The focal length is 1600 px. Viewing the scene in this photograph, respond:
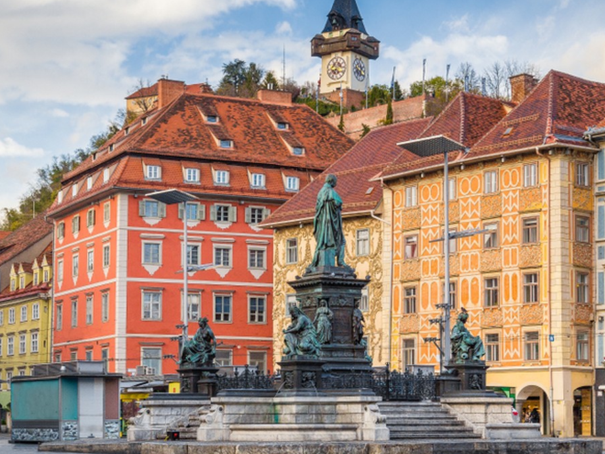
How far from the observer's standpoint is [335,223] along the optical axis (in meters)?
41.0

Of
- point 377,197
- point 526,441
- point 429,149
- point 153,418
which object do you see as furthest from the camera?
point 377,197

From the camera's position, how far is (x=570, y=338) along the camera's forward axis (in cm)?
6343

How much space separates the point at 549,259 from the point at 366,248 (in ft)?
41.0

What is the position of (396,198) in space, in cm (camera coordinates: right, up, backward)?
(424, 130, -7233)

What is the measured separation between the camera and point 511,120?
223 feet

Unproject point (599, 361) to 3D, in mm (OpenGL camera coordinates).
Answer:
(11926, -5416, -63932)

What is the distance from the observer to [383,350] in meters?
72.0

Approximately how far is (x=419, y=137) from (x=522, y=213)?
473 inches

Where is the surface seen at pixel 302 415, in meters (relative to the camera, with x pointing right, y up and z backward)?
(-0.01, -4.25, -36.07)

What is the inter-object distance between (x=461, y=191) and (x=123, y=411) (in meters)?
17.1

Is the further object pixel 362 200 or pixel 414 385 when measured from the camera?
pixel 362 200

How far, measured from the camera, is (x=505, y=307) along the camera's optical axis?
216 feet

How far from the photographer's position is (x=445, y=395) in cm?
4024

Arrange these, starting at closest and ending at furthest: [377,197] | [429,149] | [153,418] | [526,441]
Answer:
[526,441] < [153,418] < [429,149] < [377,197]

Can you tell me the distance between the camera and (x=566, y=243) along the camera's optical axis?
63.9 m

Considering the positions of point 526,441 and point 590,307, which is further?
point 590,307

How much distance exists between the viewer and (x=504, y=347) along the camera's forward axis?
65.7 meters

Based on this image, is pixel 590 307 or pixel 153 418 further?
pixel 590 307

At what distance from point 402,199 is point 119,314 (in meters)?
16.7

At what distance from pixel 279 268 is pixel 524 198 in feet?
57.1

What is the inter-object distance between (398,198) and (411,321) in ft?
18.7

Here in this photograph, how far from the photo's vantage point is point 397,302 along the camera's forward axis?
7167cm
